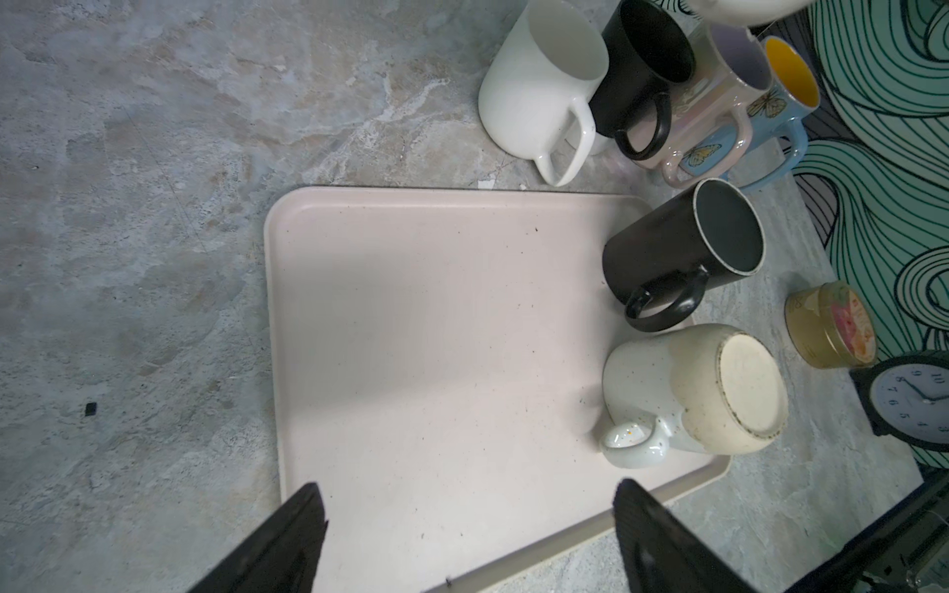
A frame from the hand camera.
### Relative to the cream mug at (693, 384), where is the tray at (450, 326) along the camera's left/right, up/down and forward/back axes?
Left 16.4 centimeters / up 3.4 centimeters / forward 3.9 centimeters.

### Is the black mug at (693, 245) too far for the gripper's fingertips, given they can travel 11 centimeters at most? (Y/N)
Y.

